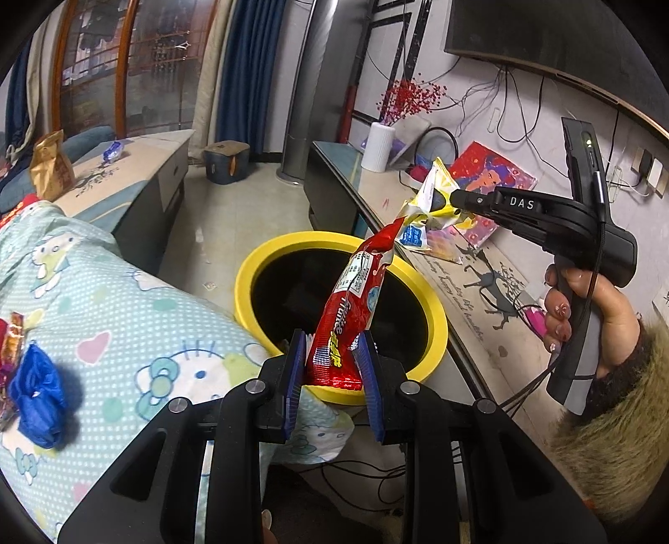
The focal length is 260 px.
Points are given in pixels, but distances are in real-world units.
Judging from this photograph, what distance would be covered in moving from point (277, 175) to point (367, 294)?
1.891m

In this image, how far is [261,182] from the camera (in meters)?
1.691

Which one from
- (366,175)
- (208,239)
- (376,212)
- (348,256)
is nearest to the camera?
(348,256)

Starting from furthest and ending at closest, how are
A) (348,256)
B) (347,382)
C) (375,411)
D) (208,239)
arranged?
1. (208,239)
2. (348,256)
3. (347,382)
4. (375,411)

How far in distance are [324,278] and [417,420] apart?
0.371m

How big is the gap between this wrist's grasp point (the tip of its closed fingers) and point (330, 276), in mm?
301

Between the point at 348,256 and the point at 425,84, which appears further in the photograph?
the point at 425,84

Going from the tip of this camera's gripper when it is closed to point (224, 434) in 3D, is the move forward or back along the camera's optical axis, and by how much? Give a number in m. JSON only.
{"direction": "back", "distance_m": 0.075}

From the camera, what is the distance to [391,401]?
0.074m

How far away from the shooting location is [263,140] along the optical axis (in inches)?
70.43

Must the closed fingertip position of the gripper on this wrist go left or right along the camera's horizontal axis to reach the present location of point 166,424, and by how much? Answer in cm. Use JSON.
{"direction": "left", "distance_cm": 4.9}

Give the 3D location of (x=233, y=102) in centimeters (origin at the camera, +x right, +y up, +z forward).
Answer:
(-72.5, 125.4, 145.5)

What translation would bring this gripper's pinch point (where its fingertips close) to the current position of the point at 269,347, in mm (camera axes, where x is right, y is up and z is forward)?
(-58, -32, 96)

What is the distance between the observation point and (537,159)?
51.2cm

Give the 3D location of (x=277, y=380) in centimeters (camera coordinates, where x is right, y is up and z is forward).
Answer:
(-2.0, -3.7, 8.4)

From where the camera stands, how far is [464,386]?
36.0 cm

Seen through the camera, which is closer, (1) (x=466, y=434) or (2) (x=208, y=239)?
(1) (x=466, y=434)

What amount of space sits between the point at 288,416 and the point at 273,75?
2150 millimetres

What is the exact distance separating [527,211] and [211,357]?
0.797ft

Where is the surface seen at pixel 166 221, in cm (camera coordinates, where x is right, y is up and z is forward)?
(-78.5, 25.2, 101.2)

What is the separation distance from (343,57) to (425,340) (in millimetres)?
1784

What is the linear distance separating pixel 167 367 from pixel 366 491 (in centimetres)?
67.6

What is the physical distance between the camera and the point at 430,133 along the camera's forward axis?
91.4 cm

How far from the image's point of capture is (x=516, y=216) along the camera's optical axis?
0.148 meters

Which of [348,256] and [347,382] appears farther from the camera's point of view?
[348,256]

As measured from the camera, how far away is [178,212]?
1.262 meters

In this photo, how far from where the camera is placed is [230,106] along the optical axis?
4.845ft
